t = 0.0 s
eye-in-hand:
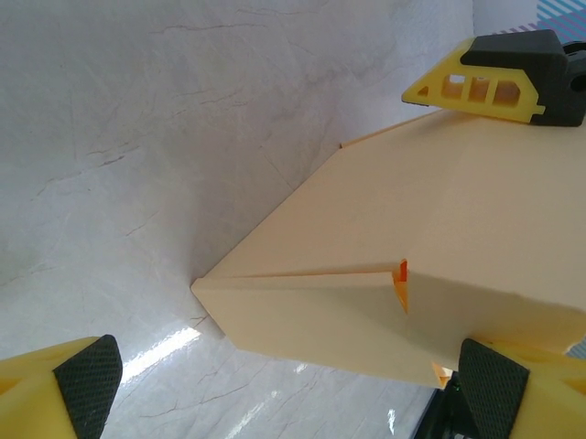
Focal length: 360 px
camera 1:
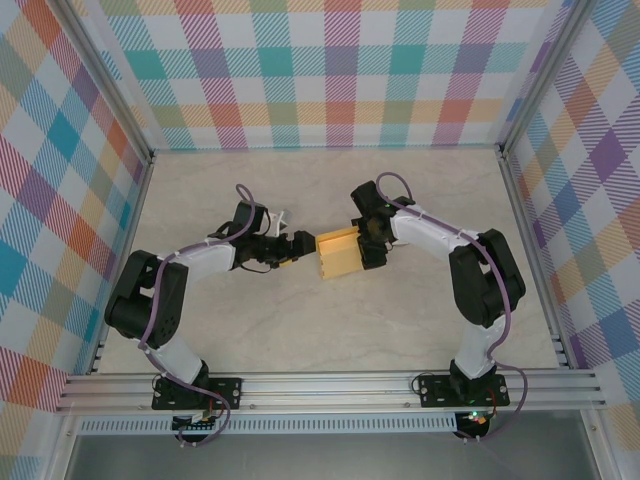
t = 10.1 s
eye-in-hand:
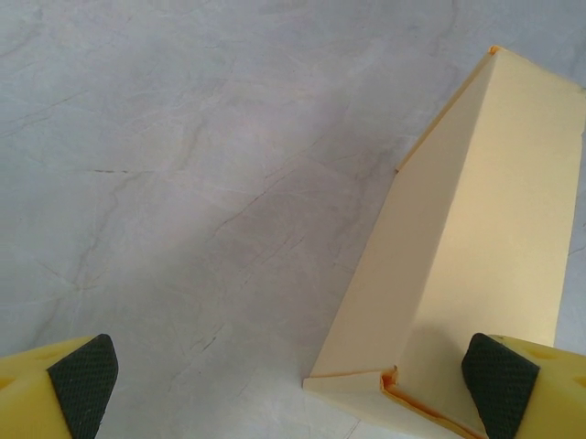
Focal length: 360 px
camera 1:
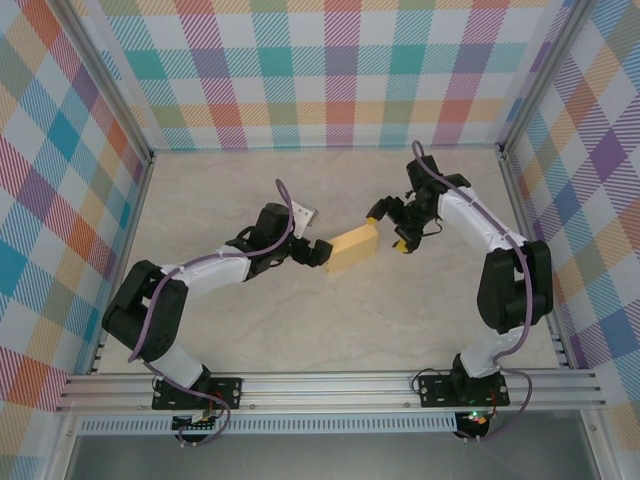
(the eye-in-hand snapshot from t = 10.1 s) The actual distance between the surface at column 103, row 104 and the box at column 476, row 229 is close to 22.2 centimetres.
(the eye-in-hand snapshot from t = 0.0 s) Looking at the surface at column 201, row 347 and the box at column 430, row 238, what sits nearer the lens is the box at column 430, row 238.
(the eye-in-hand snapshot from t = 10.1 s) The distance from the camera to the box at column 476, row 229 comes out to 11.0 centimetres.
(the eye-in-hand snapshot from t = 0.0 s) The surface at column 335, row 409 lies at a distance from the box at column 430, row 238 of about 20.5 centimetres.
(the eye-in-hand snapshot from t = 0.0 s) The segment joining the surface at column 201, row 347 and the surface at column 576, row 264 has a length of 14.4 centimetres.
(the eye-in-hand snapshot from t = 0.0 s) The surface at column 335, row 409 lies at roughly 26.1 centimetres from the camera.
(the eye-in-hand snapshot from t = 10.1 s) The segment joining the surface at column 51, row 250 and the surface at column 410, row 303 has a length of 17.7 centimetres.
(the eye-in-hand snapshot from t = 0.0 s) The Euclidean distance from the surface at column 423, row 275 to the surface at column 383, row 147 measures 12.9 centimetres.
